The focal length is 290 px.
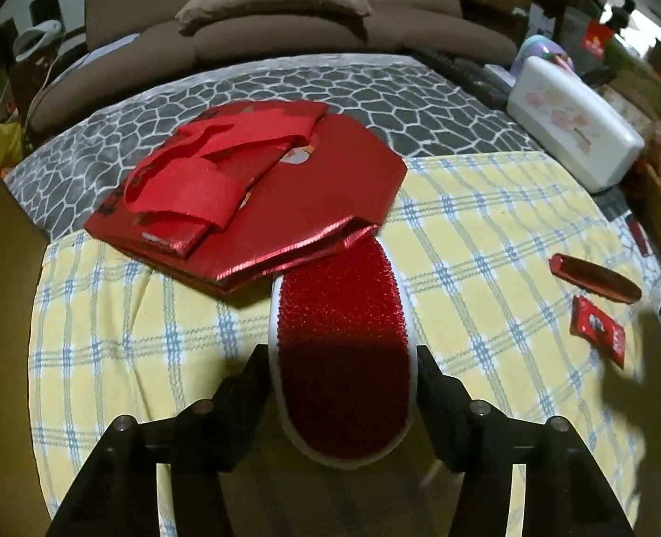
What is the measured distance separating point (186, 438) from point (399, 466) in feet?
0.29

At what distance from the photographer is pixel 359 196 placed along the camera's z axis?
0.13 meters

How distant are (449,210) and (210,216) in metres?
0.15

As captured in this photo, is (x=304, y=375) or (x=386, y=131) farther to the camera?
(x=386, y=131)

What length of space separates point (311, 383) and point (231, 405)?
0.095 feet

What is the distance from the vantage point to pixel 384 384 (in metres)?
0.09

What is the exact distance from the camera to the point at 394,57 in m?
0.35

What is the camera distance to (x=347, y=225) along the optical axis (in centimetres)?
12.0

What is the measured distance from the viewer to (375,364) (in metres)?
0.10

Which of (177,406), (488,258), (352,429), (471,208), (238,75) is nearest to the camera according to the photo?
(352,429)

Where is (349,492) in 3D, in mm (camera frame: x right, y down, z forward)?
(7, 93, 94)

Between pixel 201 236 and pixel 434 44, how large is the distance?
105.5cm

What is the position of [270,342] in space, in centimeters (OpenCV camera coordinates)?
(-2.2, 2.7, 10.3)

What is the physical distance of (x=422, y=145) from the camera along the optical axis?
218 mm

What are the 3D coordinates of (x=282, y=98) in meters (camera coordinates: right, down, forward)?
(-0.049, -0.170, 0.250)

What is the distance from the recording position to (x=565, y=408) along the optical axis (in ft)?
0.36

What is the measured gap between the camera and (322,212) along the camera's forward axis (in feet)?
0.39

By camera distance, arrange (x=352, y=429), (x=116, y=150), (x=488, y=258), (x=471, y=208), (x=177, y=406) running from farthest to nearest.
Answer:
1. (x=116, y=150)
2. (x=471, y=208)
3. (x=488, y=258)
4. (x=177, y=406)
5. (x=352, y=429)

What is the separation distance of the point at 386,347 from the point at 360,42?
0.88 meters

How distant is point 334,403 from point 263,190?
9.6 centimetres

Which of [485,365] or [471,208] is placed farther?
[471,208]

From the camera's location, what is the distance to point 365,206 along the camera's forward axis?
12.4cm

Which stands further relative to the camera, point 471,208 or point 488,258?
point 471,208
